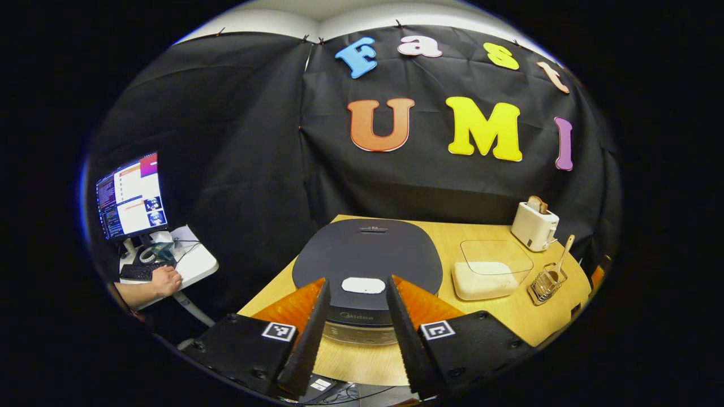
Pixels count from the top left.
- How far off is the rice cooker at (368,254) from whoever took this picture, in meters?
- 0.224 m.
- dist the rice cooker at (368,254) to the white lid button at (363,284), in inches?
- 2.4 in.
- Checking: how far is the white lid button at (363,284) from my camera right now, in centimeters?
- 16.5 cm.
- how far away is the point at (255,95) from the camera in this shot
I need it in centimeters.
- 58.4 cm.
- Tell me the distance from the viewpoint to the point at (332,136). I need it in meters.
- 0.770 m.
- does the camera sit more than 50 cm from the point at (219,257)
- Yes.
